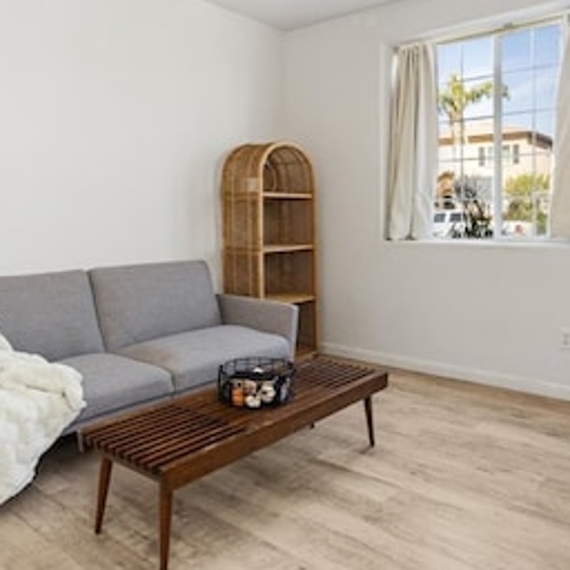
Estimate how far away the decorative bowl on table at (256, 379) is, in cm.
241.6
